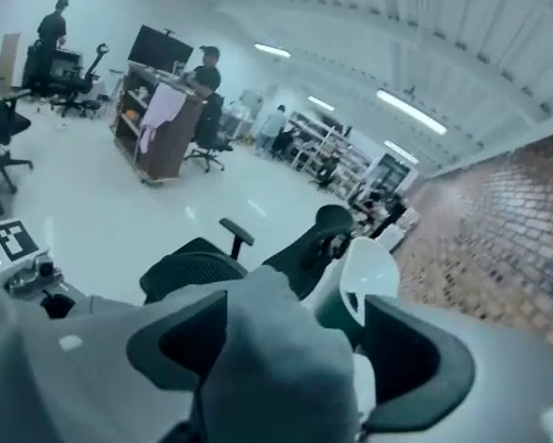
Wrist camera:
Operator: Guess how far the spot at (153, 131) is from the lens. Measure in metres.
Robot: ~1.437 metres
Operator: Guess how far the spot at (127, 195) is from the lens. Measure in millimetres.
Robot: ~1590 millimetres
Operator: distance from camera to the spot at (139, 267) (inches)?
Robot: ~46.8 inches
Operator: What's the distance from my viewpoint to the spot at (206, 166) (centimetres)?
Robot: ~284.6 centimetres
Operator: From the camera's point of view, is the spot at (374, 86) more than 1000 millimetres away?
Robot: yes
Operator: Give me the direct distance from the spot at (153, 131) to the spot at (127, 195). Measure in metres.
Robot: ~0.690 metres
